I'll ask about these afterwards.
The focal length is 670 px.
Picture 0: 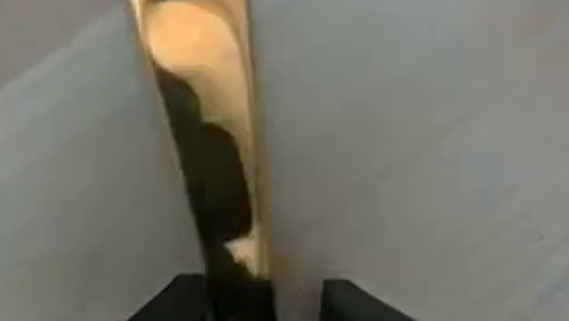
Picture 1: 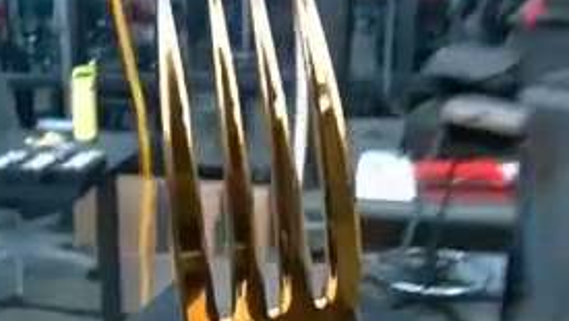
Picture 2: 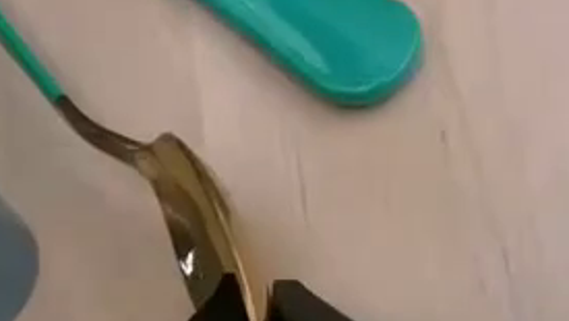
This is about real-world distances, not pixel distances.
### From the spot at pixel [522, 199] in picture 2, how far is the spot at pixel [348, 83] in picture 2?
Roughly 3.5 centimeters.

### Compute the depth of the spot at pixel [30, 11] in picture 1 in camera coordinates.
Roughly 365.5 centimeters.

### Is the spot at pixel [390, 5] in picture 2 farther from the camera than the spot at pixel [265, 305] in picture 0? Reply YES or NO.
YES.

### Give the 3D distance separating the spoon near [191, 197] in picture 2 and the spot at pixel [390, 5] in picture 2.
Roughly 5.1 centimeters.

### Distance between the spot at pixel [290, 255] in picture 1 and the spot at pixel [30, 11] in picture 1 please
Roughly 394.2 centimeters.

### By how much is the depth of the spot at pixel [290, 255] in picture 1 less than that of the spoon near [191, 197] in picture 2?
3.4 centimeters.

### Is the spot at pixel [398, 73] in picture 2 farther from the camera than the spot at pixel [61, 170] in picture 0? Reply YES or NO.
YES.

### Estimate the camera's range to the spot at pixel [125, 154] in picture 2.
Roughly 13.5 centimeters.

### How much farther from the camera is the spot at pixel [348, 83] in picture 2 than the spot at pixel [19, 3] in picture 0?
2.7 centimeters.

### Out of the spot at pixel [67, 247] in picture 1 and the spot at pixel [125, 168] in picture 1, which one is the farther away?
The spot at pixel [67, 247] in picture 1.

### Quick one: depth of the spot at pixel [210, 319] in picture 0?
Roughly 10.4 centimeters.

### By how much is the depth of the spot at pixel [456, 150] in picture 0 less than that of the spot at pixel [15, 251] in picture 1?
297.5 centimeters.

